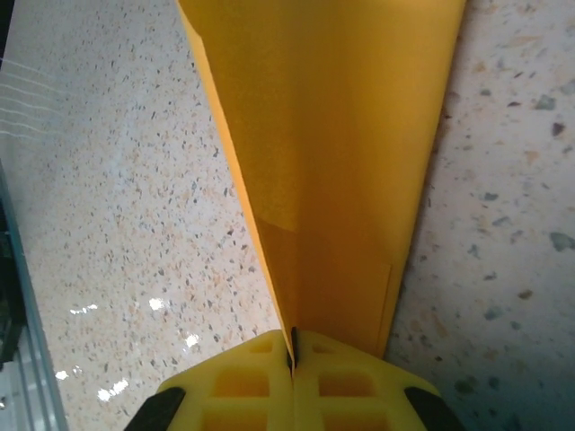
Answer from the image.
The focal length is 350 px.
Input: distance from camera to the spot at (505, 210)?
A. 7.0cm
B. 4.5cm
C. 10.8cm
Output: A
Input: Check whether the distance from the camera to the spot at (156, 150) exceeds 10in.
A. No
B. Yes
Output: A
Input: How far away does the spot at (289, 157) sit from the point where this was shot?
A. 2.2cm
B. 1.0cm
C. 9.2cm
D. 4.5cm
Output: C
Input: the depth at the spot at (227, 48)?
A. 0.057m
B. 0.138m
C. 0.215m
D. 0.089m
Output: D
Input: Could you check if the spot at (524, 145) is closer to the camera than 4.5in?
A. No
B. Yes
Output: B
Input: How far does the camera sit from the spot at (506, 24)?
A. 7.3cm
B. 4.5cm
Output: A
